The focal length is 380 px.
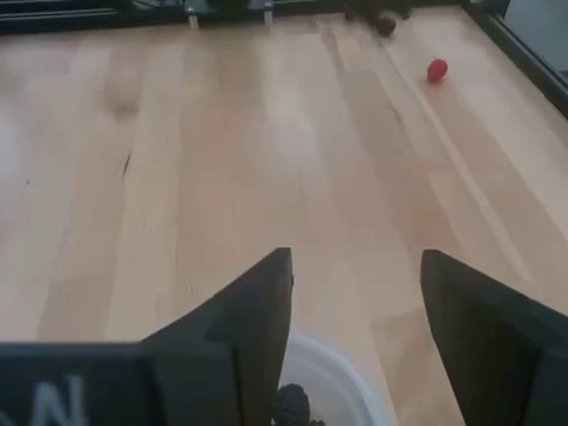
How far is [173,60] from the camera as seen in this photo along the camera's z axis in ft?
1.70

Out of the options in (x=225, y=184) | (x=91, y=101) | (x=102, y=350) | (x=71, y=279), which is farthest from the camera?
(x=91, y=101)

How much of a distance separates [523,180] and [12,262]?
46.4 centimetres

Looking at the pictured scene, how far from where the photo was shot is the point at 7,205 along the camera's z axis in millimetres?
367

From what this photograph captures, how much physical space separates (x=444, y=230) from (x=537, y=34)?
2.62 m

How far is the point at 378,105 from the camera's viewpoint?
0.44m

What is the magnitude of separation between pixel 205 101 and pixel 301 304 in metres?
0.28

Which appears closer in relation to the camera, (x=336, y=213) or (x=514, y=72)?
(x=336, y=213)

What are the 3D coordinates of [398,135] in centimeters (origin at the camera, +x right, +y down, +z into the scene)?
(12.5, -8.5, 40.8)

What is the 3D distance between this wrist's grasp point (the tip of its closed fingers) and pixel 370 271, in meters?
0.21

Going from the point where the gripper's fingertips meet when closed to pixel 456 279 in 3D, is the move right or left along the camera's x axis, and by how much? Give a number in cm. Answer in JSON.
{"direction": "right", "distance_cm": 1.9}

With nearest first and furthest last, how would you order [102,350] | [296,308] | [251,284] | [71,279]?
[102,350], [251,284], [296,308], [71,279]

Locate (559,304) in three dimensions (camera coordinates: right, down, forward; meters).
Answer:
(0.215, 0.072, 0.278)

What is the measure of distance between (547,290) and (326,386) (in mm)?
212

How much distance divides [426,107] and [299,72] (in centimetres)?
16.6

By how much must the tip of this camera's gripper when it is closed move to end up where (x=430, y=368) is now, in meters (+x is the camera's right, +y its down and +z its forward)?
(0.081, 0.089, 0.147)

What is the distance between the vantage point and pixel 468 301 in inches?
2.97

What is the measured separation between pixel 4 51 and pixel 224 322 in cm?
64.6

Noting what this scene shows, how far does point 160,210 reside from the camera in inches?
13.96

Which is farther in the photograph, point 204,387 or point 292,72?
point 292,72

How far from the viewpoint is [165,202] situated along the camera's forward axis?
36.1 centimetres

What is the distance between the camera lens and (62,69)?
1.684 ft

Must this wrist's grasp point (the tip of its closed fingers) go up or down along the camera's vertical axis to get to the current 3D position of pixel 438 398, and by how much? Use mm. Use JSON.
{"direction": "down", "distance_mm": 104}

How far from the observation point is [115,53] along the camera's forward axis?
0.53 meters

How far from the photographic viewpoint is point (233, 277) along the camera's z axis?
1.011 ft

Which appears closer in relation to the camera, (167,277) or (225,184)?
(167,277)

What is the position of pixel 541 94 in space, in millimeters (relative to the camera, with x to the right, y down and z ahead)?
(320, -148, 445)
